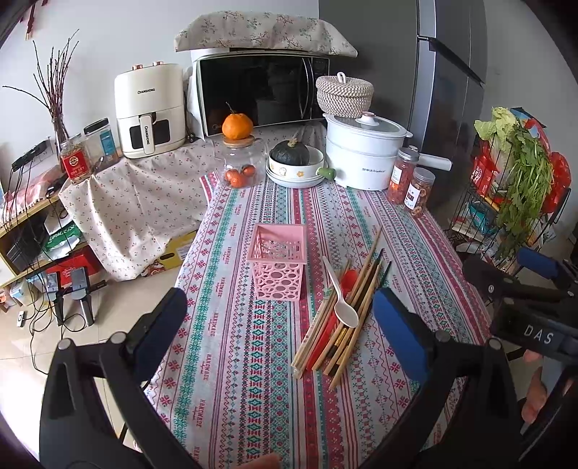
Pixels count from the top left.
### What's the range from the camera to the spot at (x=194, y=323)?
30.3 cm

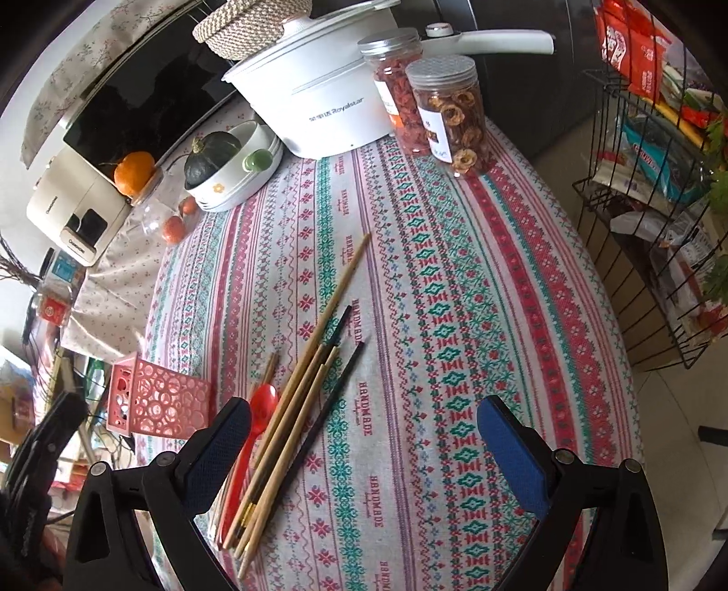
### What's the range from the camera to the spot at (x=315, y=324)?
24.6 cm

